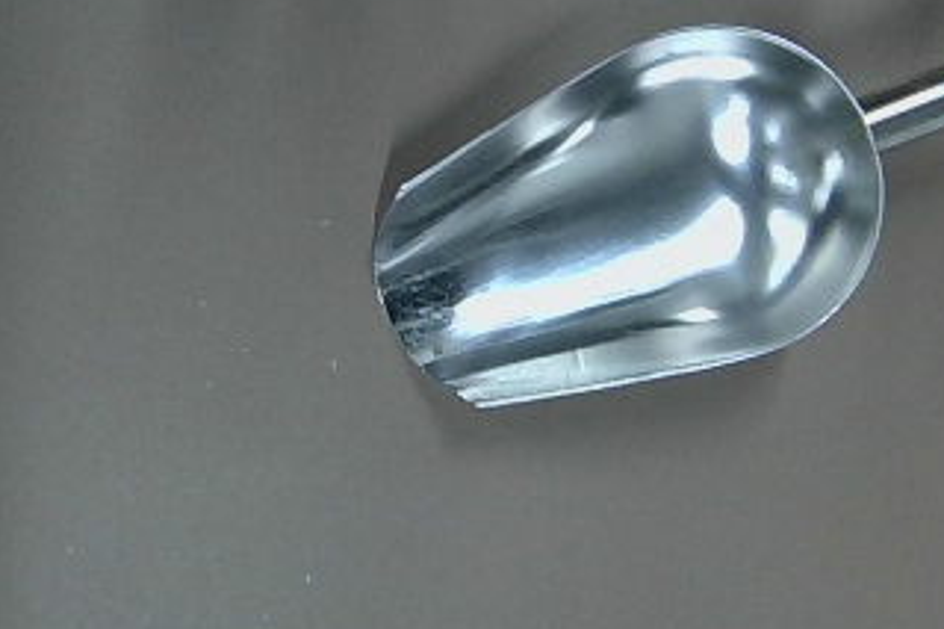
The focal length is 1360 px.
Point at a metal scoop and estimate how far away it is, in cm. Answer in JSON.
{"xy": [671, 217], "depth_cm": 40.6}
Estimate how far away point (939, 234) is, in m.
0.447
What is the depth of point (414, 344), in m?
0.409
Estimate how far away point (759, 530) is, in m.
0.429
